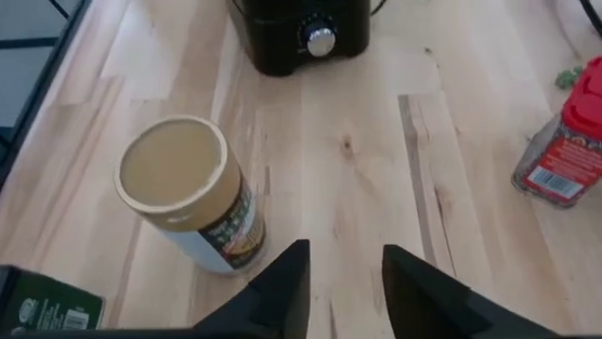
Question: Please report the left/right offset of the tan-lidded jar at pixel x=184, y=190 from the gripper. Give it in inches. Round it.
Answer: left: 3 inches

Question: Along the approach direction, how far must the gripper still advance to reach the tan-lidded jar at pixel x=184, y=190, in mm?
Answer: about 68 millimetres

